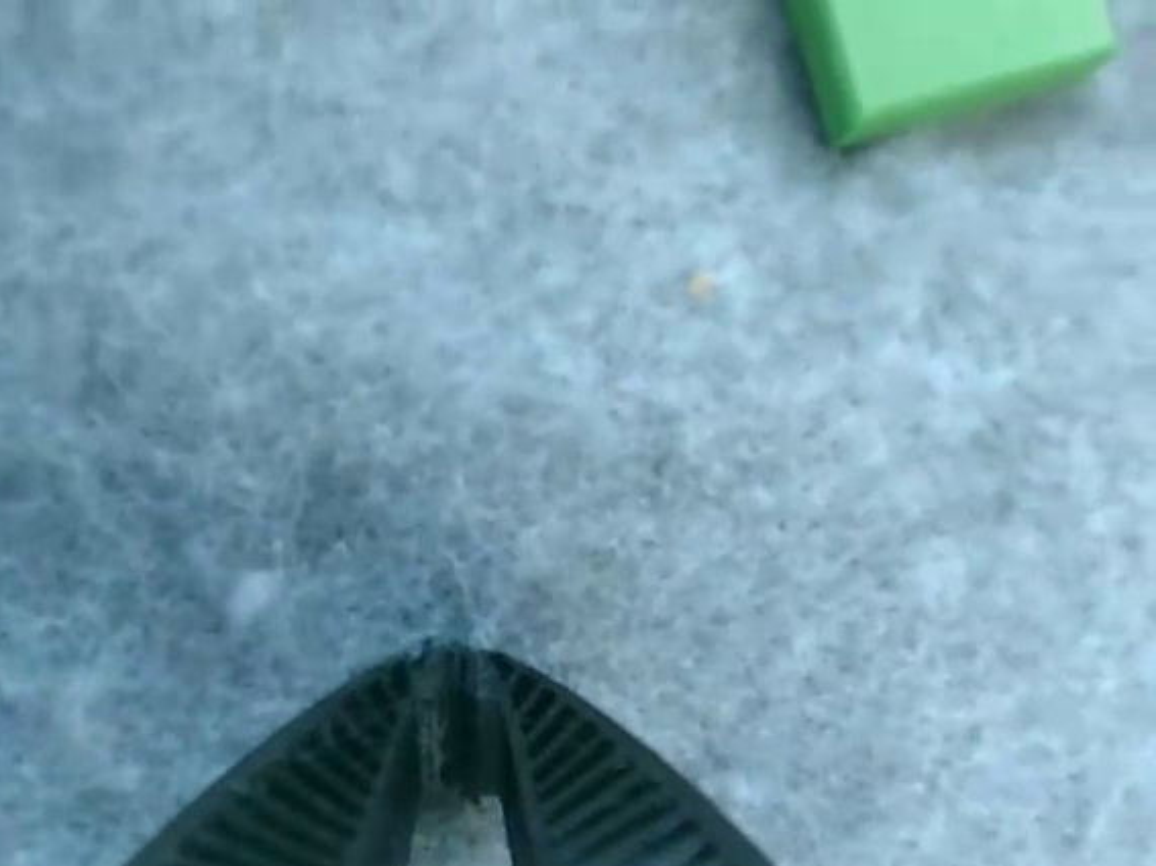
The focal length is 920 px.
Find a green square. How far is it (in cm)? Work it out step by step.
Pixel: (891, 62)
Endpoints: (810, 72), (1087, 72)
Span in pixels = 1087 - 810 = 277 px
True span: about 3.9 cm
Depth = focal length * true span / span in pixels = 920 * 3.9 / 277 = 13.0 cm
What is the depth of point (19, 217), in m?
0.12
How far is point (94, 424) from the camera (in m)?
0.12
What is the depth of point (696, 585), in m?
0.13
